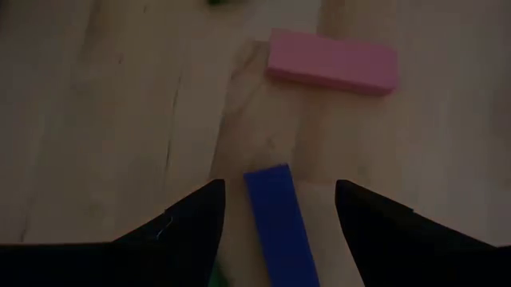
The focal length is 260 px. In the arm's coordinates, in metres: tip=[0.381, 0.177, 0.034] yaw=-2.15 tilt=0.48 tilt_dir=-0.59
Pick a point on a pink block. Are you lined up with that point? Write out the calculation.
Pink block: pixel (331, 59)
Going straight down, the gripper lands at: (277, 186)
Offset right in the picture ~ 0.032 m
Offset up in the picture ~ 0.072 m
Picture right, in the arm's axes = (cos(yaw), sin(yaw)) = (cos(-2.15), sin(-2.15)) = (-0.547, -0.837)
Picture up, in the arm's axes = (-sin(yaw), cos(yaw)) = (0.837, -0.547)
Move = offset right * picture right + offset up * picture up = 0.032 * (-0.547, -0.837) + 0.072 * (0.837, -0.547) = (0.043, -0.066) m
Goal = tip + move = (0.381, 0.177) + (0.043, -0.066) = (0.424, 0.111) m
Distance to move = sqrt(0.043**2 + (-0.066)**2) = 0.079 m
Lined up (within 0.02 m)? 0.079 >= 0.02, so no
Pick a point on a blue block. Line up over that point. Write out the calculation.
Blue block: pixel (278, 219)
Going straight down, the gripper lands at: (277, 186)
Offset right in the picture ~ -0.001 m
Offset up in the picture ~ -0.017 m
Picture right, in the arm's axes = (cos(yaw), sin(yaw)) = (cos(-2.15), sin(-2.15)) = (-0.547, -0.837)
Picture up, in the arm's axes = (-sin(yaw), cos(yaw)) = (0.837, -0.547)
Move = offset right * picture right + offset up * picture up = -0.001 * (-0.547, -0.837) + (-0.017) * (0.837, -0.547) = (-0.014, 0.010) m
Goal = tip + move = (0.381, 0.177) + (-0.014, 0.010) = (0.367, 0.187) m
Distance to move = sqrt((-0.014)**2 + 0.010**2) = 0.017 m
Lined up already (within 0.02 m)? 0.017 < 0.02, so yes
